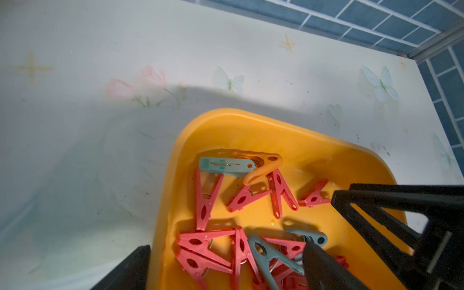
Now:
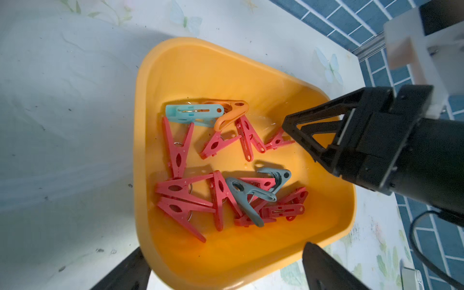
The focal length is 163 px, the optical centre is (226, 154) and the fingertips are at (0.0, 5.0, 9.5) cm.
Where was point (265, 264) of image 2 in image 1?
out of view
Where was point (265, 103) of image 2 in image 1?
[304, 157]
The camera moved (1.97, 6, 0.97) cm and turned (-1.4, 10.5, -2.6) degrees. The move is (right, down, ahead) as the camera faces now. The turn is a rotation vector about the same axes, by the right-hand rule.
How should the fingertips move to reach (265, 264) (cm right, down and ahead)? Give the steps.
In image 1: out of view, so can't triangulate
Depth by eye ≈ 11.8 cm
Right of the camera ≈ 2.8 cm
Down from the camera ≈ 7.5 cm
Offset = (right, down, depth) - fingertips = (2.8, 7.5, 11.8) - (0.0, 5.0, 9.5) = (2.8, 2.5, 2.3) cm
Between the fingers? no
